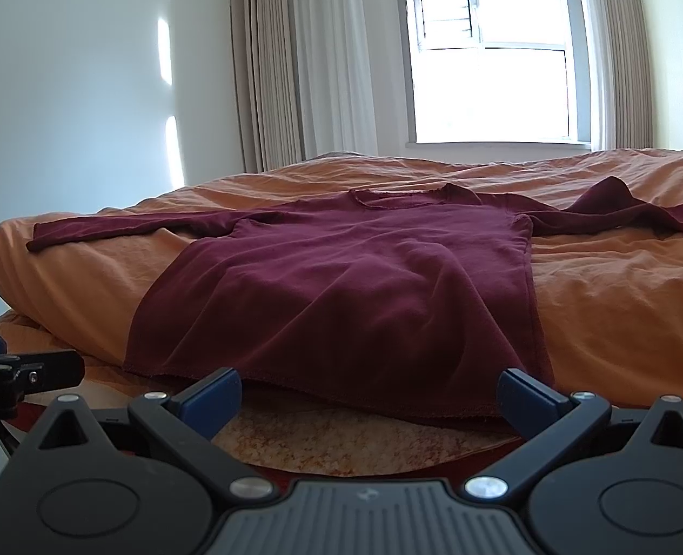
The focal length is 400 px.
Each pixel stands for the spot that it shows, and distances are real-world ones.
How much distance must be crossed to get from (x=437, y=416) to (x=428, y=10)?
3812 millimetres

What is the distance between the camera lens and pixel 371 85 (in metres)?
2.79

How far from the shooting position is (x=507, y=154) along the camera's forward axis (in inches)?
107.74

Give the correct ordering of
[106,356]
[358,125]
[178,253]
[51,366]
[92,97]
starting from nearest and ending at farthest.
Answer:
[51,366]
[106,356]
[178,253]
[92,97]
[358,125]

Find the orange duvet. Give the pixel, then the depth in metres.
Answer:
(663, 300), 0.230 metres

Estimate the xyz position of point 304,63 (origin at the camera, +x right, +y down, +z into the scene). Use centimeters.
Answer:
(-30.9, -165.2, 278.8)

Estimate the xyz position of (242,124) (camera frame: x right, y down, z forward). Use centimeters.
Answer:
(-82.0, -124.7, 304.8)

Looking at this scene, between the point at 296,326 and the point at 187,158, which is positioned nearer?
the point at 296,326

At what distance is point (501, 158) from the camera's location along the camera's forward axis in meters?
2.76

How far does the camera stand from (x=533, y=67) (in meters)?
2.92

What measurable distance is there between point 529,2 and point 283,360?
3.89 meters

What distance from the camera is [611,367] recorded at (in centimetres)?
22.9

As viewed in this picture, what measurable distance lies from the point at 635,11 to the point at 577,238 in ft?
9.71

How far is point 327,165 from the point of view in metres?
0.95

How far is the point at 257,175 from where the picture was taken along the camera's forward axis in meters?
0.98

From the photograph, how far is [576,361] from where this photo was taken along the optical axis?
236 mm

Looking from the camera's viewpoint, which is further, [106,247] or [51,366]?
[106,247]

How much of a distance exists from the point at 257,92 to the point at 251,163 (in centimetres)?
59.5

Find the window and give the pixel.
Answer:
[495,62]

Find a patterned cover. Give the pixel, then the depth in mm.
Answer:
(344,441), 269 mm
